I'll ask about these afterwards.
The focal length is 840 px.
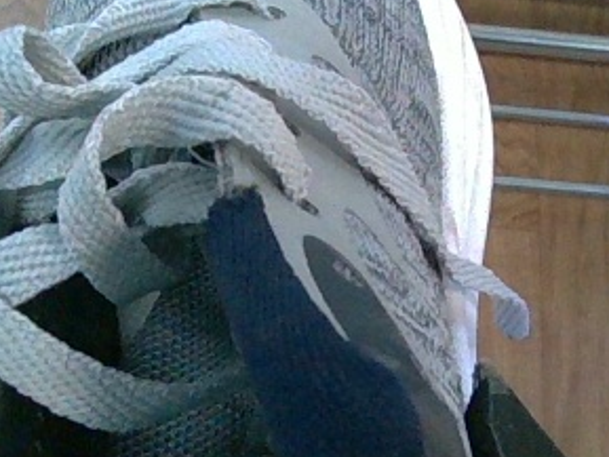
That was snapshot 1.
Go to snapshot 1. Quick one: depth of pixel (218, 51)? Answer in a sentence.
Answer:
It's roughly 86 mm from the lens.
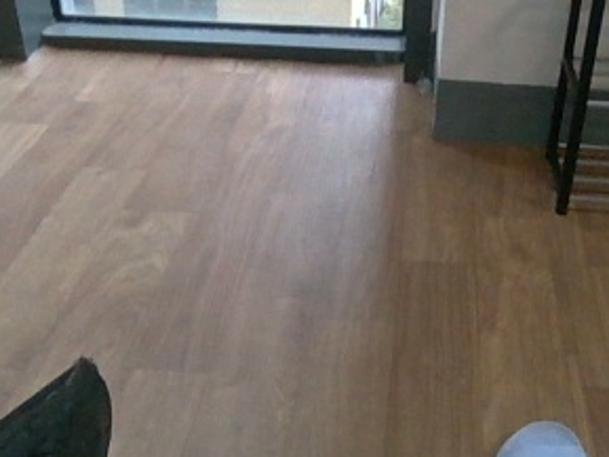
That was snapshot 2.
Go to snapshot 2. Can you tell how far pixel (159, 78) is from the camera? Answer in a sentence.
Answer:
It's roughly 1566 mm from the lens.
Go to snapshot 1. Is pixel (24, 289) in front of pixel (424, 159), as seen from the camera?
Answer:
yes
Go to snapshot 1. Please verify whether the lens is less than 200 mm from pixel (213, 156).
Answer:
yes
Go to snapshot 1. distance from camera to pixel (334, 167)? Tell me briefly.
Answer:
Estimated at 85 mm.
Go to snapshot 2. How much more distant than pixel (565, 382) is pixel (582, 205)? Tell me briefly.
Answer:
Just about 285 mm.
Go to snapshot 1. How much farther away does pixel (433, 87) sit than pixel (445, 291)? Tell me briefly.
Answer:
Roughly 29 mm.
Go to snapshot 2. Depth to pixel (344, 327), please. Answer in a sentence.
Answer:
The depth is 936 mm.
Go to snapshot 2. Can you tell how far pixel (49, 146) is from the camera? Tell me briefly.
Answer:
Depth: 1346 mm.
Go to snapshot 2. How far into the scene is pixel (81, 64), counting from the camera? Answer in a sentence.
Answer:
It's 1637 mm away.
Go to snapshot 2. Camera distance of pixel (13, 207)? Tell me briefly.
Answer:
1189 mm.
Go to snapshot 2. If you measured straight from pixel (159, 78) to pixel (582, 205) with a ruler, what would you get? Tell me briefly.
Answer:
Approximately 817 mm.
